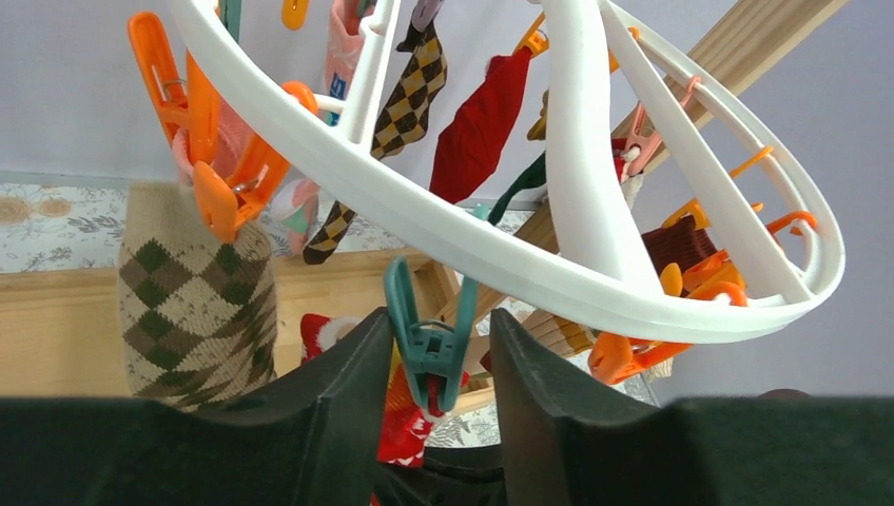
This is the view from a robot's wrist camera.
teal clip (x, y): (425, 353)
